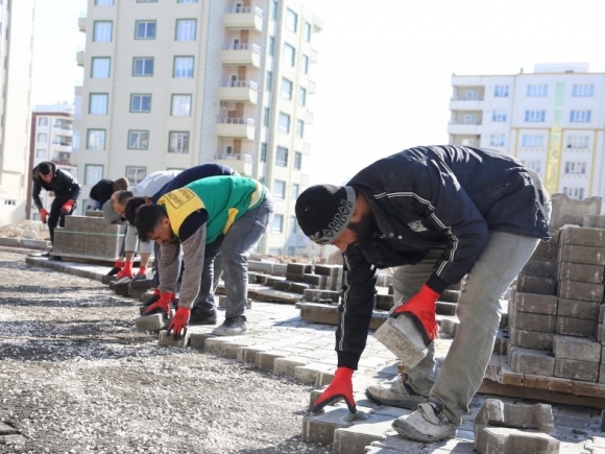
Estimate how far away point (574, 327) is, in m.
4.65
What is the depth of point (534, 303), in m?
4.77
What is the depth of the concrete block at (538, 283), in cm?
488.3
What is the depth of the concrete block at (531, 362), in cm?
458.6
